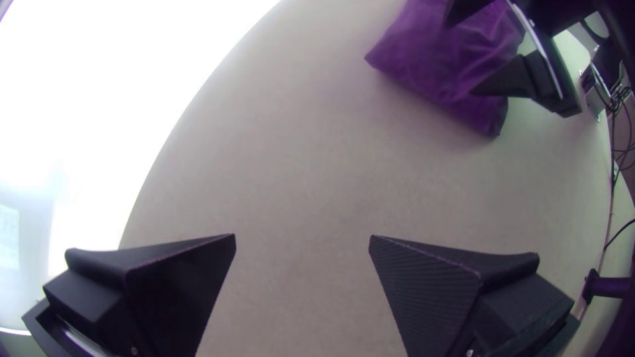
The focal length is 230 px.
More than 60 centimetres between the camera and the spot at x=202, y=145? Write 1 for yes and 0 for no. 0
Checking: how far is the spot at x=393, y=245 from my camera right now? about 8.3 centimetres
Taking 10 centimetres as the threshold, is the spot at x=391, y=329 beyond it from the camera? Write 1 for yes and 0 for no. 1
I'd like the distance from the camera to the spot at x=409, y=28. about 19.7 centimetres
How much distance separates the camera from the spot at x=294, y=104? about 28.6 centimetres
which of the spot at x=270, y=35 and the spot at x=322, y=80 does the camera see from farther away the spot at x=270, y=35
